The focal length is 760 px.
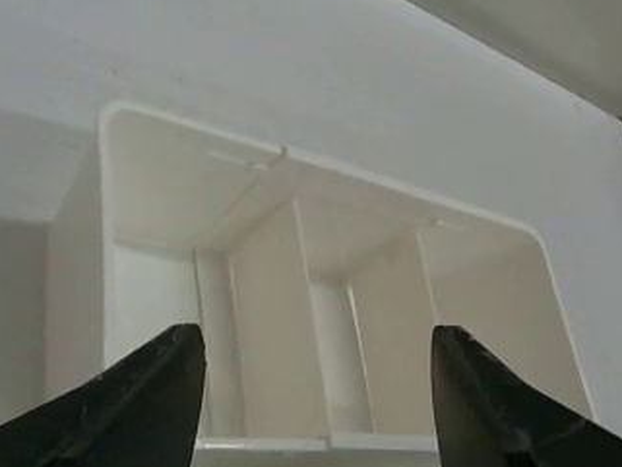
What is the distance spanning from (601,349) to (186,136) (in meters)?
0.456

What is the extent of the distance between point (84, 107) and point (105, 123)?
125mm

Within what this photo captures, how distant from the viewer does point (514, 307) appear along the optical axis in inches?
18.31

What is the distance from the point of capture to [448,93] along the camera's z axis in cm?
67.7

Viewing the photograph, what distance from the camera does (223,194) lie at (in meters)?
0.373

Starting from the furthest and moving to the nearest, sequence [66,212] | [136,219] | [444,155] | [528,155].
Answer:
1. [528,155]
2. [444,155]
3. [136,219]
4. [66,212]

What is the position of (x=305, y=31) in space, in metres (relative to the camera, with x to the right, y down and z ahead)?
(-0.004, -0.153, 0.582)

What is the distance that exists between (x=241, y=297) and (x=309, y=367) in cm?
7.4

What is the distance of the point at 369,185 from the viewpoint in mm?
387

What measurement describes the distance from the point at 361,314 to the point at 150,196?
15.7 centimetres

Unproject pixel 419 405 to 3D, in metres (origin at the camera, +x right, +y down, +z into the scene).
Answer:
(0.059, 0.093, 0.402)

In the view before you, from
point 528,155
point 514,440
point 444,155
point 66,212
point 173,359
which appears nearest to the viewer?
point 514,440

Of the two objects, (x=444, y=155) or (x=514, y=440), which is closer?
(x=514, y=440)

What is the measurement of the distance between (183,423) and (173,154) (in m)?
0.220

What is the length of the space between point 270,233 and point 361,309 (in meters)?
0.094

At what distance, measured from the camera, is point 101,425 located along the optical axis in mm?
94

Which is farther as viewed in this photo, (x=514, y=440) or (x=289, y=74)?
(x=289, y=74)

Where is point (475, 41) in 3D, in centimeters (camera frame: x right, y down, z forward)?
(16.7, -19.4, 76.4)

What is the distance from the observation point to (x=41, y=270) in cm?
35.8

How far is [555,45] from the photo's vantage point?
82.5 cm

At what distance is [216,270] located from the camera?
41.5 centimetres

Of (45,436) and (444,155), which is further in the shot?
(444,155)

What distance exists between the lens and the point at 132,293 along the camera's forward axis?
0.378 m
